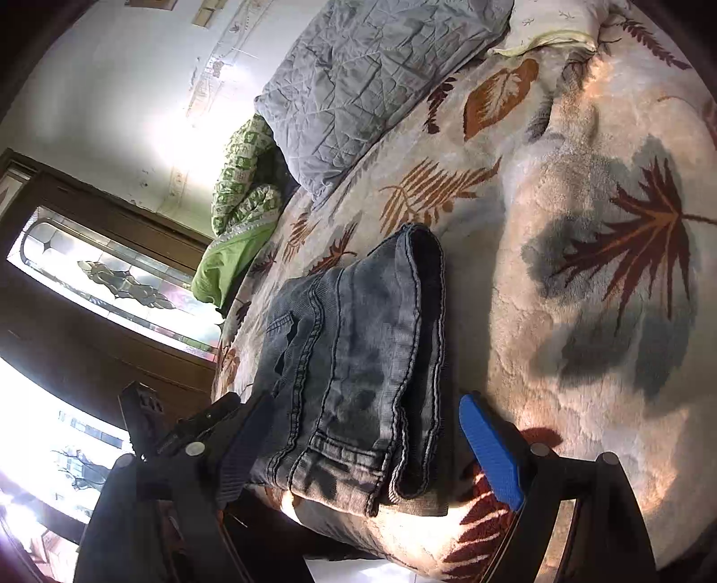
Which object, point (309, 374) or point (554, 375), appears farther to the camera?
point (309, 374)

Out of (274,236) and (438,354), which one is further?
(274,236)

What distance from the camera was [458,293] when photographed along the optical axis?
179 mm

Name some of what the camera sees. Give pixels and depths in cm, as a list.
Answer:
- pants (359, 359): 18.3 cm
- blanket (560, 292): 12.0 cm

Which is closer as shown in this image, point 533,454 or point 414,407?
point 533,454

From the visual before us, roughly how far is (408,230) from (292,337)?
0.149 meters

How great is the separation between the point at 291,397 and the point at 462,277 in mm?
159

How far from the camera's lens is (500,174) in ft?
0.601

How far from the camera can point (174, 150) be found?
84.3 centimetres

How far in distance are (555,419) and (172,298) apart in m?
1.374

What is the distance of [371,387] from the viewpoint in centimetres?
16.9

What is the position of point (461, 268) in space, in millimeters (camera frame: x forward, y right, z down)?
(184, 69, -34)

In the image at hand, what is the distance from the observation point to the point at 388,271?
0.592 ft

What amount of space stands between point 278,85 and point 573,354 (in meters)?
0.728

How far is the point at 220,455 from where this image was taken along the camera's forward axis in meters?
0.069

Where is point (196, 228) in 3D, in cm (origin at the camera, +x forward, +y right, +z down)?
(119.5, -86.9, -45.6)

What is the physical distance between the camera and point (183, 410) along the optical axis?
3.073 ft

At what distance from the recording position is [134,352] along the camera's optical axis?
85.6 centimetres
